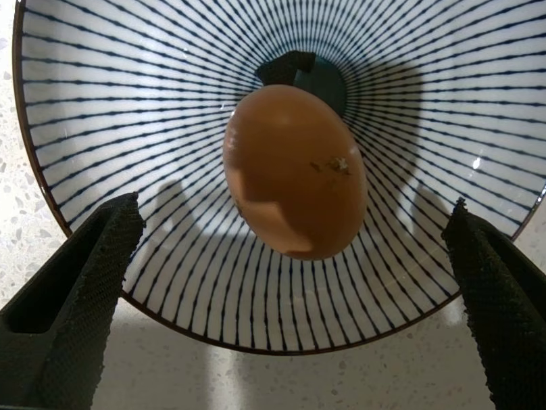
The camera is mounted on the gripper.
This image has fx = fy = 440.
the brown egg at [296, 180] aperture needed - 39 millimetres
camera-to-blue-striped bowl at [461, 65] distance - 163 millimetres
